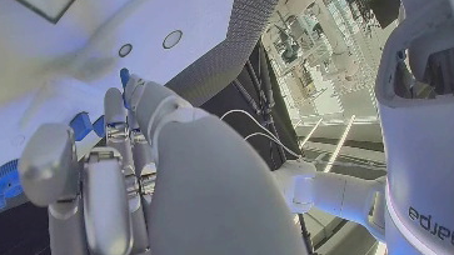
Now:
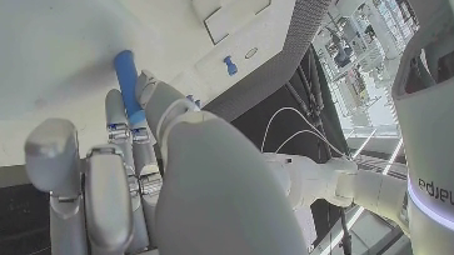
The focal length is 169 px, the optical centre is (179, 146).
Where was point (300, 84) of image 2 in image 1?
[249, 81]
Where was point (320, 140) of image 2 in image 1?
[273, 143]
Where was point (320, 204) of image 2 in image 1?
hidden
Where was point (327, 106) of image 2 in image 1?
[277, 103]
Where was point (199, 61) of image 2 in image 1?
[70, 60]
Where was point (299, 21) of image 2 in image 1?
out of view
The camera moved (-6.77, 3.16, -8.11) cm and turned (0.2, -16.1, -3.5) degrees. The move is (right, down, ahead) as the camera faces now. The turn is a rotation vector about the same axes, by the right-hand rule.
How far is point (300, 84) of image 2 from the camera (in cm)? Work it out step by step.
Match in image 1: (249, 81)
Lens distortion: too large to triangulate
Estimated depth ≈ 66.8 cm
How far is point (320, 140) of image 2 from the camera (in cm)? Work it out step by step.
Match in image 1: (273, 143)
Lens distortion: too large to triangulate
Estimated depth ≈ 60.8 cm
